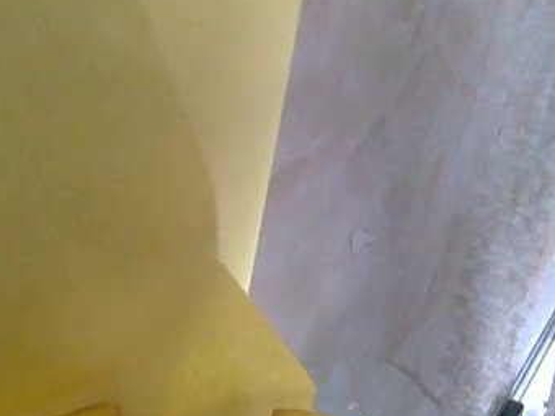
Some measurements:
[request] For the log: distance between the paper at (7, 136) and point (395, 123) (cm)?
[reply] 11.4
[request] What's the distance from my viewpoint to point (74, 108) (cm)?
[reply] 7.4
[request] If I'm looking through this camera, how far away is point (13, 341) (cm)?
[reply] 7.4
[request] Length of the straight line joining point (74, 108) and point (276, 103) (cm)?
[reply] 4.6
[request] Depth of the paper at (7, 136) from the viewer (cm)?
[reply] 6.7
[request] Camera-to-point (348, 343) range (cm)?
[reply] 17.6
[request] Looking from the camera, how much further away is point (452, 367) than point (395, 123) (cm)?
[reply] 13.0
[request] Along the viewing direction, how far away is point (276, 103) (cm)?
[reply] 11.2
